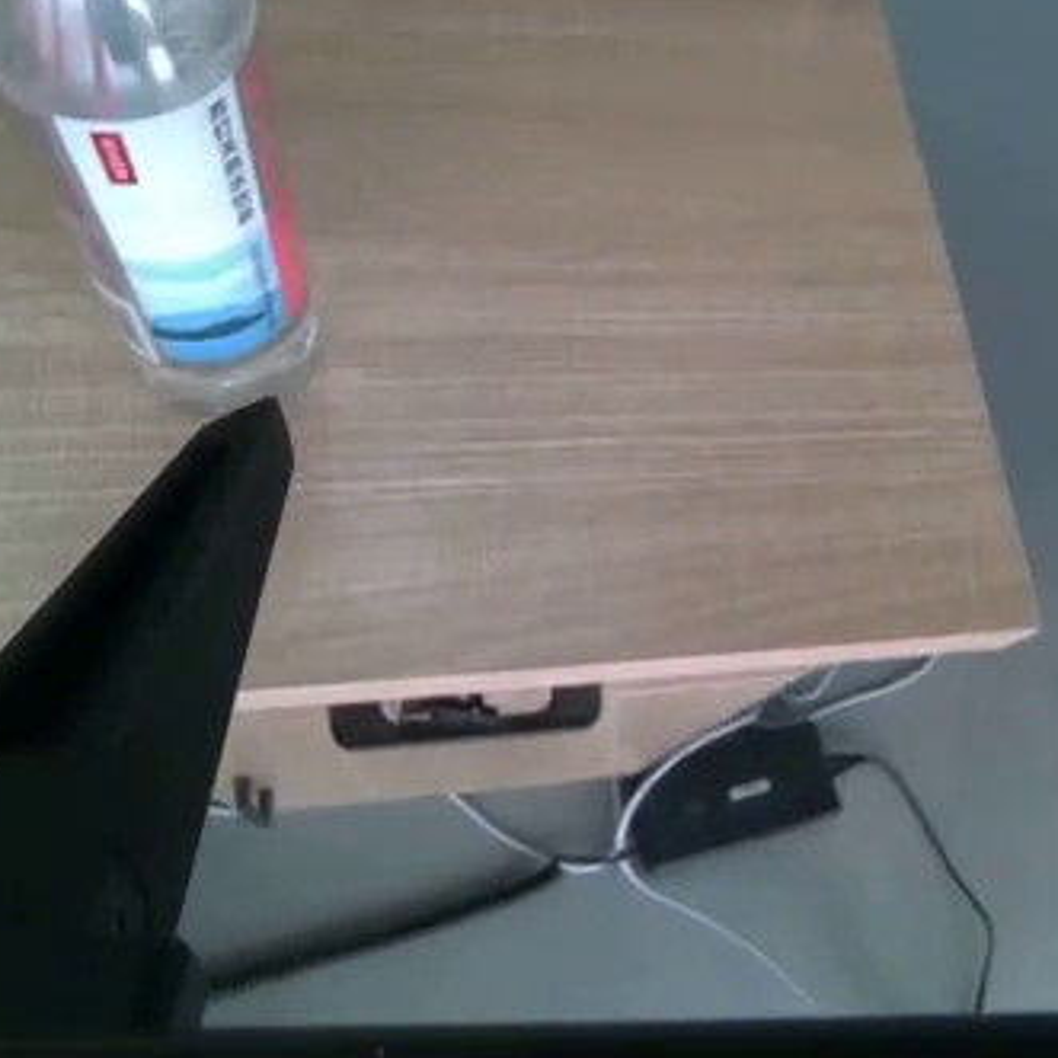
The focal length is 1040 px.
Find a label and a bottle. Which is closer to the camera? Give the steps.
Label: pixel (171, 167), depth ≈ 21.4 cm
Bottle: pixel (107, 4), depth ≈ 18.2 cm
Comparison: 18.2 < 21.4
Closer to the camera: bottle
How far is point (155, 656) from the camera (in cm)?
8.4
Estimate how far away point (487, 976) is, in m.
0.95
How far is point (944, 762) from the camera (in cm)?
111.0
